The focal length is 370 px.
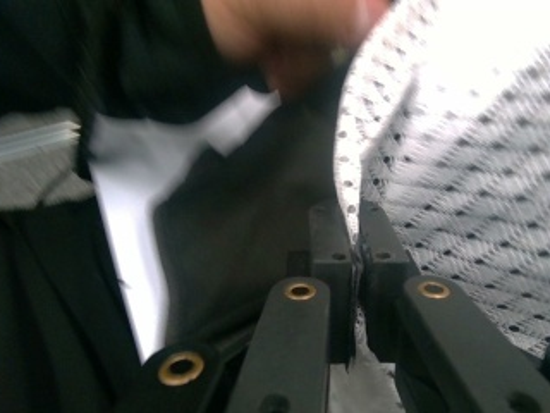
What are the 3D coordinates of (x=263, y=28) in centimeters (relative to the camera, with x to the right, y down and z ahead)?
(-0.4, -6.8, 14.4)

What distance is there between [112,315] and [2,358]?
65 millimetres

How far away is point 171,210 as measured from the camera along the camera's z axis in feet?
0.771

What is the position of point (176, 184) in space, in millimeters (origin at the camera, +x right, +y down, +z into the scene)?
(-63, -14, 249)

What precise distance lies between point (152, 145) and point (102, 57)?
0.090 m

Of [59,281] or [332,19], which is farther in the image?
[59,281]

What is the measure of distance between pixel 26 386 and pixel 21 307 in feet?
0.182

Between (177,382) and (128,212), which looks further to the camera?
(128,212)

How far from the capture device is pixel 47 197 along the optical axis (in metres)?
1.096

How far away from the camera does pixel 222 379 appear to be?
0.187 feet

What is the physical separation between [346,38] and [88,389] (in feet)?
0.879

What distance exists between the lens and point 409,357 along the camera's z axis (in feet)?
0.219

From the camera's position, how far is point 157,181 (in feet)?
0.823

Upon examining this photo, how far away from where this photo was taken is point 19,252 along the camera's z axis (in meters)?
0.308

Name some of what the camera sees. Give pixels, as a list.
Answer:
- mesh (530, 172)

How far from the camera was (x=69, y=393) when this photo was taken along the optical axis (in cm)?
25.6

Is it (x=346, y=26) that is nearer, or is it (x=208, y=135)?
(x=346, y=26)

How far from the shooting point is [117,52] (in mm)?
180
